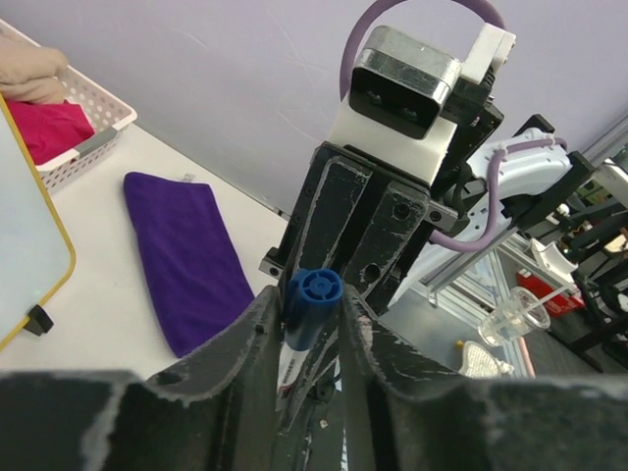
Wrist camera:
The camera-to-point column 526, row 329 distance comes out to 89.8 centimeters.
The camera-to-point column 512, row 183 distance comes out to 43.5 centimeters.
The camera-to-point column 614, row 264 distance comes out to 374.8 centimeters.
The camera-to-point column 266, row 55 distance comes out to 70.9 centimeters.
